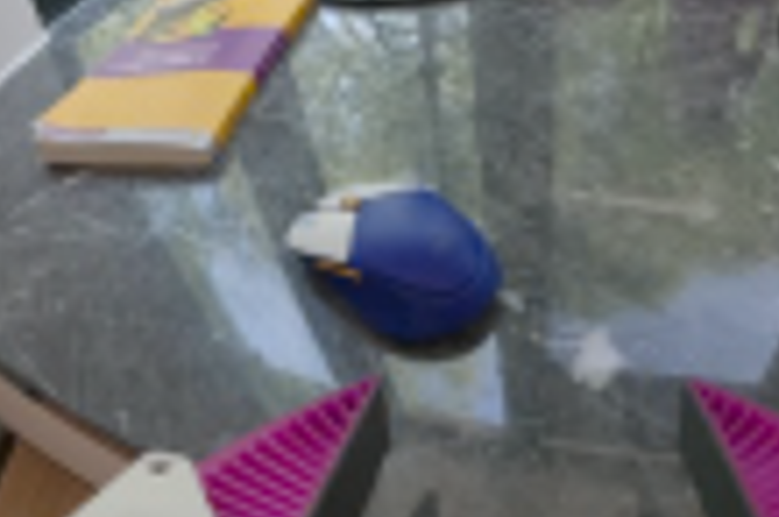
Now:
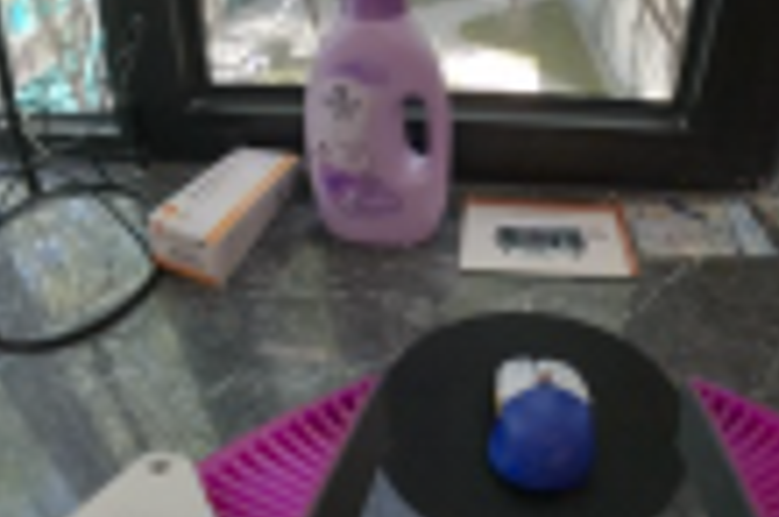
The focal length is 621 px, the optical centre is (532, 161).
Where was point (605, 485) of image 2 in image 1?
out of view
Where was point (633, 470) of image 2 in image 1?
out of view
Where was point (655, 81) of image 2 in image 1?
out of view
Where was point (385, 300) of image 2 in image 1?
out of view
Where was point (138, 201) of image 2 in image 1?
out of view
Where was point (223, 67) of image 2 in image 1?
out of view
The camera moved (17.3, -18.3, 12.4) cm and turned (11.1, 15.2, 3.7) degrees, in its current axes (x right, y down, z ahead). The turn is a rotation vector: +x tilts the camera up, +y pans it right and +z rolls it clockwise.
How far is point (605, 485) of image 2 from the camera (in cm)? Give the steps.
Match in image 1: out of view, so can't triangulate
Depth by eye ≈ 35.4 cm
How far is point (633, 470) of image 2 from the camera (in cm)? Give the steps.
Match in image 1: out of view, so can't triangulate
Depth by eye ≈ 36.4 cm
